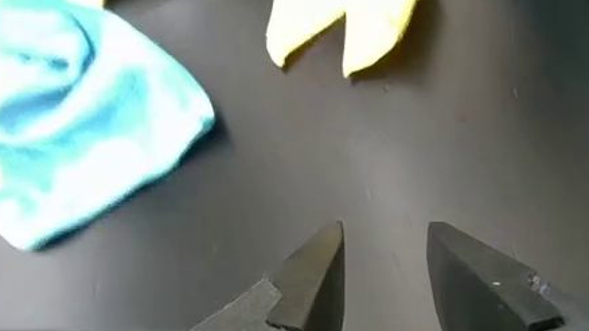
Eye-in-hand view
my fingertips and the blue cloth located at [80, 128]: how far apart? about 0.284 meters
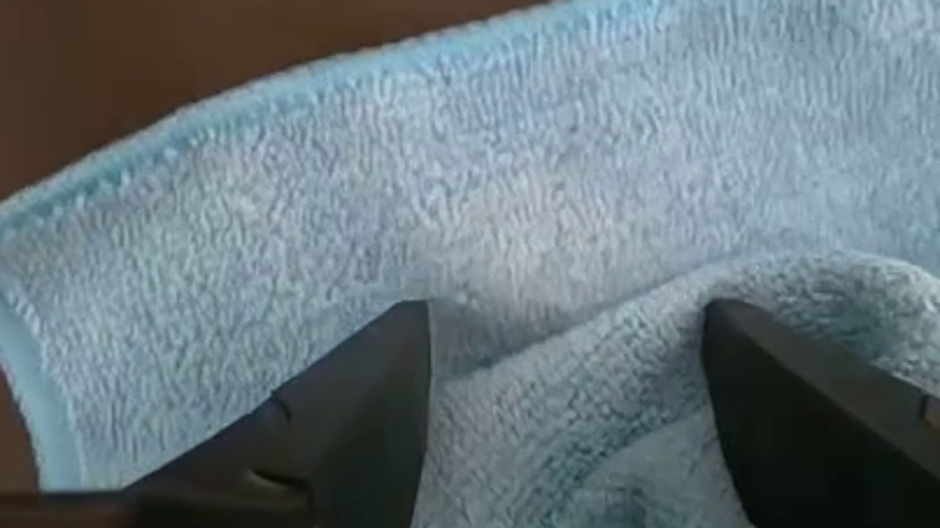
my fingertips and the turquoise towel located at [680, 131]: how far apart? about 0.034 meters
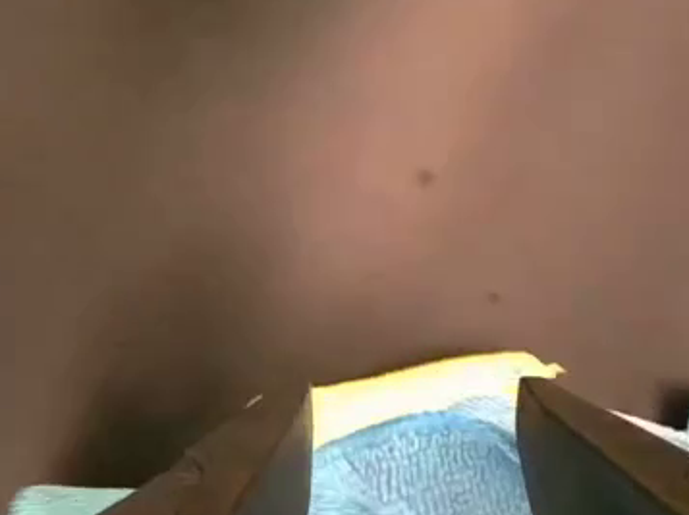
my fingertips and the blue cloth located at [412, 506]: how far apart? about 0.066 meters
